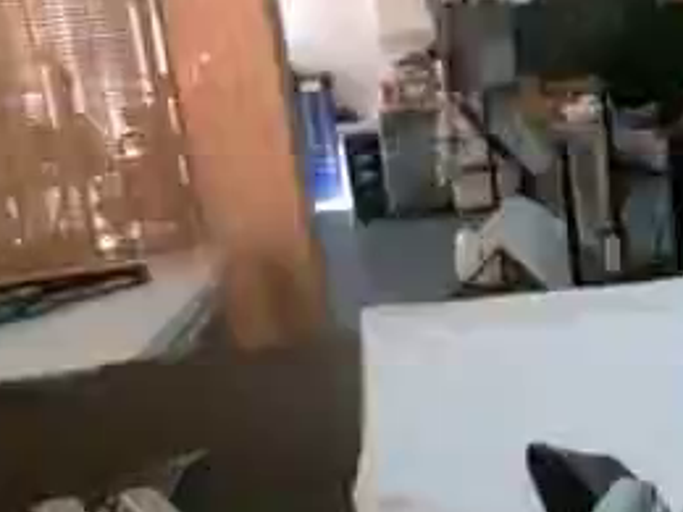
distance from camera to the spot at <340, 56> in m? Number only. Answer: 7.09
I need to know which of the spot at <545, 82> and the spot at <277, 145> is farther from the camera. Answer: spot at <545, 82>
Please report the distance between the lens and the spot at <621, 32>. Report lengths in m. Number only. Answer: 2.23
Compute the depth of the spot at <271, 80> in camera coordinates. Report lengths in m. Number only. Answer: 1.06
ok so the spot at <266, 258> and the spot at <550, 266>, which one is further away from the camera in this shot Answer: spot at <550, 266>
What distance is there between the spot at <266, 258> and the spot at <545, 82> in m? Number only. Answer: 1.41
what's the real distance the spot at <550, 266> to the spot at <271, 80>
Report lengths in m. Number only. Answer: 2.42
